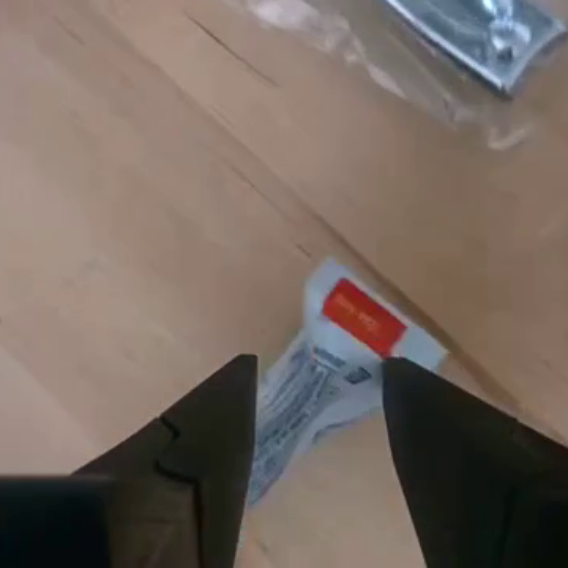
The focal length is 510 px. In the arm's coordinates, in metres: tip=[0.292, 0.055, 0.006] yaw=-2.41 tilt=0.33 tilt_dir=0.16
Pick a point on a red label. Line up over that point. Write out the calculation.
Red label: pixel (360, 316)
Where the gripper would land: (333, 372)
Gap right in the picture ≈ 0.004 m
Gap up in the picture ≈ 0.011 m
Picture right, in the arm's axes = (cos(yaw), sin(yaw)) = (cos(-2.41), sin(-2.41)) = (-0.744, -0.668)
Picture up, in the arm's axes = (-sin(yaw), cos(yaw)) = (0.668, -0.744)
Move = gap right × picture right + gap up × picture up = 0.004 × (-0.744, -0.668) + 0.011 × (0.668, -0.744) = (0.004, -0.011) m
Goal = tip + move = (0.292, 0.055) + (0.004, -0.011) = (0.296, 0.044) m
Length of the move = √(0.004² + (-0.011)²) = 0.012 m
Lined up before the move (within 0.02 m)? 0.012 < 0.02, so yes
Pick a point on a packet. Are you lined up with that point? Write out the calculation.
Packet: pixel (319, 388)
Where the gripper would land: (333, 372)
Gap right in the picture ≈ -0.003 m
Gap up in the picture ≈ -0.004 m
Picture right, in the arm's axes = (cos(yaw), sin(yaw)) = (cos(-2.41), sin(-2.41)) = (-0.744, -0.668)
Picture up, in the arm's axes = (-sin(yaw), cos(yaw)) = (0.668, -0.744)
Move = gap right × picture right + gap up × picture up = -0.003 × (-0.744, -0.668) + (-0.004) × (0.668, -0.744) = (0.000, 0.005) m
Goal = tip + move = (0.292, 0.055) + (0.000, 0.005) = (0.292, 0.060) m
Length of the move = √(0.000² + 0.005²) = 0.005 m
Lined up (within 0.02 m)? 0.005 < 0.02, so yes
